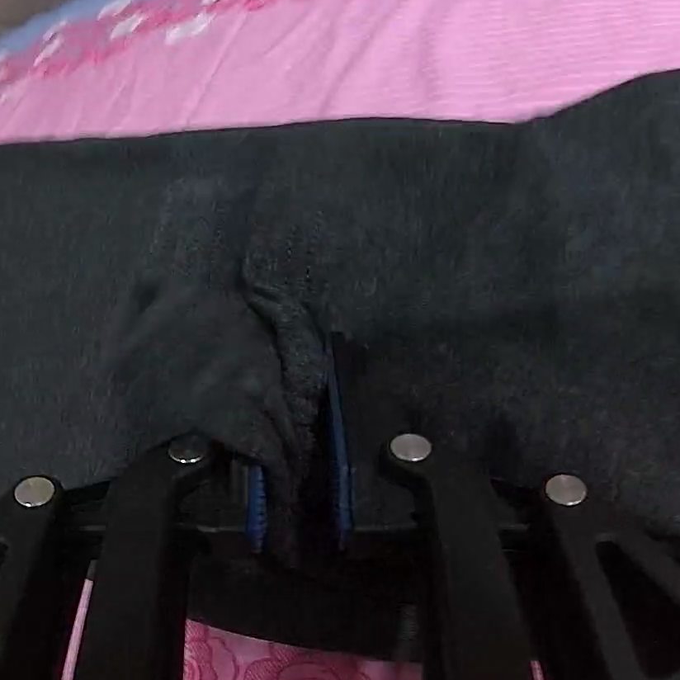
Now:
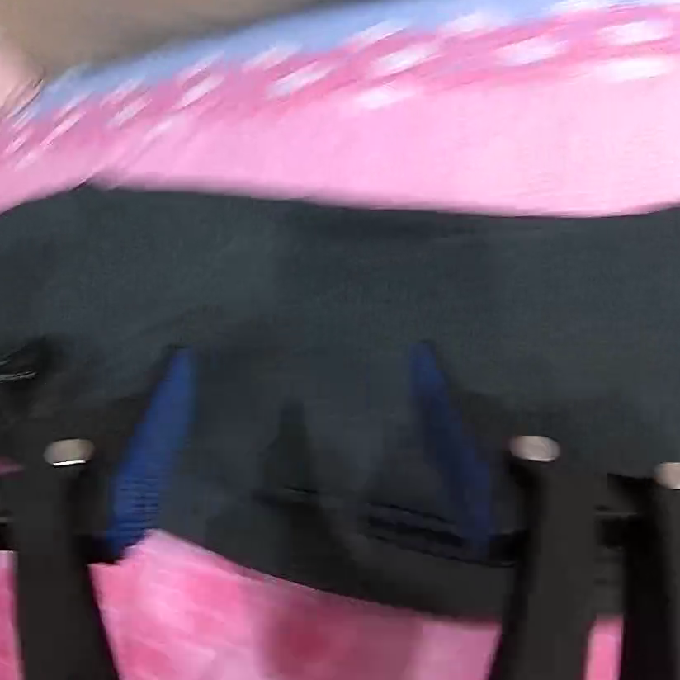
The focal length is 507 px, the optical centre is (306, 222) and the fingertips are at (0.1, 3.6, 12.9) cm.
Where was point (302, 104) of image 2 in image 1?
[131, 46]
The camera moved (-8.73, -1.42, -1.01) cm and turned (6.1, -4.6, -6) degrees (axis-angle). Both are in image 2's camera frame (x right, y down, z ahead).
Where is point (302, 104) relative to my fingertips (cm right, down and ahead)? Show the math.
Match in image 1: (131, 46)
Lens distortion: too large to triangulate
Depth by eye ≈ 35.6 cm
Right of the camera = (x - centre x) * depth / focal length = (302 - 306) * 35.6 / 507 = -0.3 cm
Down from the camera = (y - centre y) * depth / focal length = (104 - 222) * 35.6 / 507 = -8.3 cm
From the fingertips = (right, down, depth) - fingertips = (-0.3, -8.3, 35.6) - (0.1, 3.6, 12.9) = (-0.4, -11.9, 22.7) cm
Between the fingers? no
